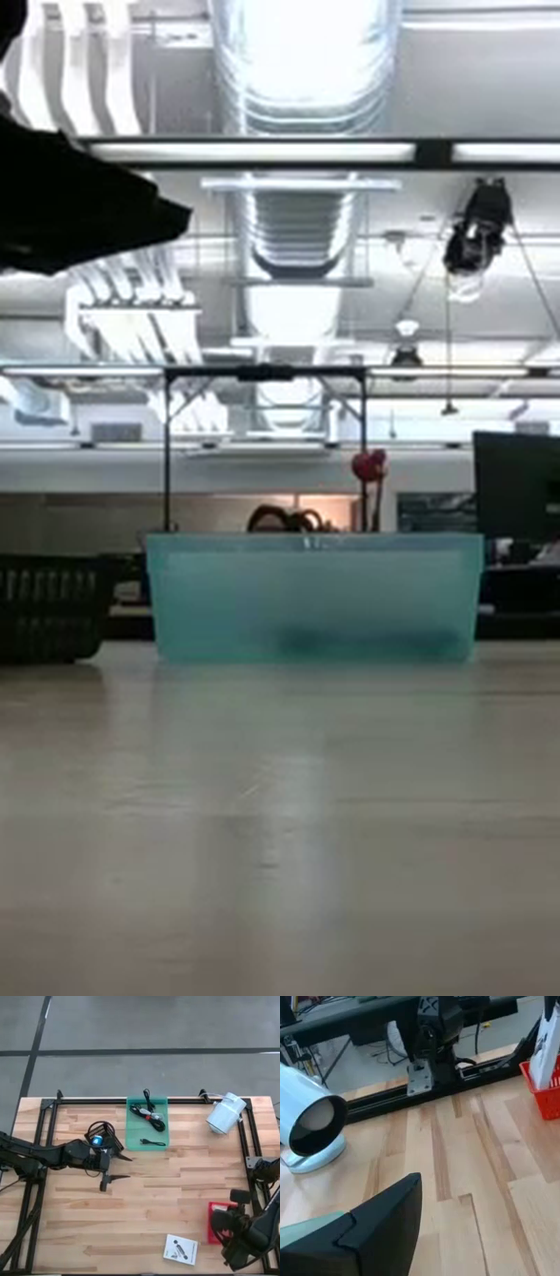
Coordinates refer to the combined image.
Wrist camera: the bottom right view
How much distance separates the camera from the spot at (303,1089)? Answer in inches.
21.6 inches
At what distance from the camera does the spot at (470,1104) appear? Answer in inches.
25.3 inches
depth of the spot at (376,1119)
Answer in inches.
28.5 inches
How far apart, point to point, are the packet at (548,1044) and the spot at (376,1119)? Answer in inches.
16.8 inches
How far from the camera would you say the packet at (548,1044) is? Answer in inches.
16.1 inches
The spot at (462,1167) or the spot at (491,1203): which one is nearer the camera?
the spot at (491,1203)
